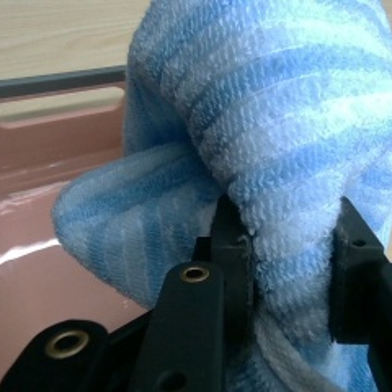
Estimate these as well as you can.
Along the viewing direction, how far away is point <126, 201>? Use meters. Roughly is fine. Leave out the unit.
0.12
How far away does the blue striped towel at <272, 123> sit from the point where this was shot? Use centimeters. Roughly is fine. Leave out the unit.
8
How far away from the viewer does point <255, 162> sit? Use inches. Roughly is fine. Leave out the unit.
3
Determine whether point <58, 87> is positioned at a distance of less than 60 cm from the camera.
Yep.
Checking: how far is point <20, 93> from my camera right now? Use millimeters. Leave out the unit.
230
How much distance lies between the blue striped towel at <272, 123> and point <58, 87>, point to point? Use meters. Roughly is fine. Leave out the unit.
0.19
